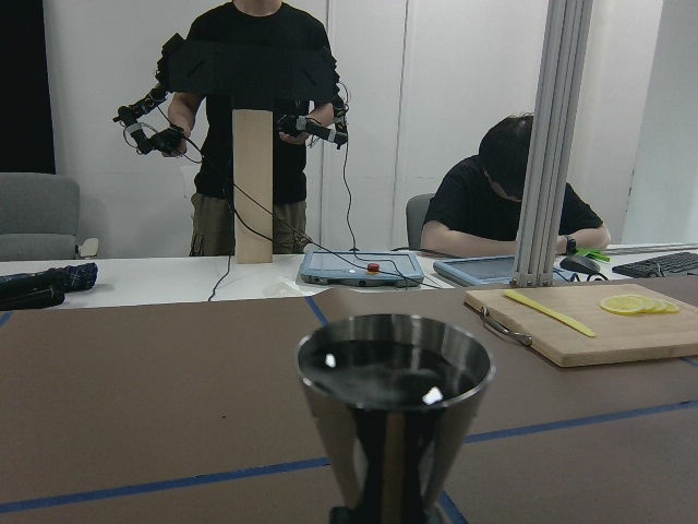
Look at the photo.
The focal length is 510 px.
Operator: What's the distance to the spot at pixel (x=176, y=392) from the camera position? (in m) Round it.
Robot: 0.5
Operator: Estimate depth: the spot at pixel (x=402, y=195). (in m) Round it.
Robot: 2.9
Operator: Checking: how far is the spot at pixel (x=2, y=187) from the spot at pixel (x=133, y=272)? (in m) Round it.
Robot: 1.2
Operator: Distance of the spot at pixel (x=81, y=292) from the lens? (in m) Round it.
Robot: 1.1
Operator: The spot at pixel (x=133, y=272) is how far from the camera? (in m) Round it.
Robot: 1.2
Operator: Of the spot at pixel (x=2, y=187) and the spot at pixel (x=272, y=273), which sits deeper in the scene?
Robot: spot at pixel (x=2, y=187)
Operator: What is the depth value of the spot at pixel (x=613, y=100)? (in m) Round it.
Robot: 2.6
